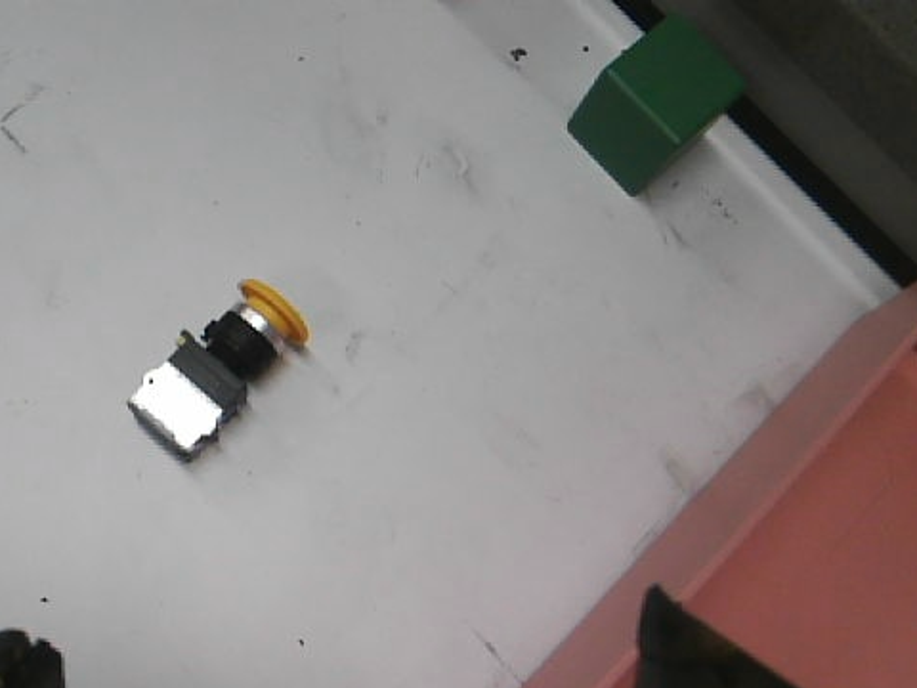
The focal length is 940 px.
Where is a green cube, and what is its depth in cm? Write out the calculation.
Position in the image: (671, 85)
Edges: (615, 61), (693, 143)
Span in the image = sqrt((693 - 615)**2 + (143 - 61)**2) = 113 px
True span ~ 4.9 cm
Depth = focal length * true span / span in the image = 940 * 4.9 / 113 = 40.8 cm
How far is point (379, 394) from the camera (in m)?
0.422
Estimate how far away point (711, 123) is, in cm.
41.8
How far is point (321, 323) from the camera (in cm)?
42.6
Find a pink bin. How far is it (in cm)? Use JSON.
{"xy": [803, 553], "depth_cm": 42.4}
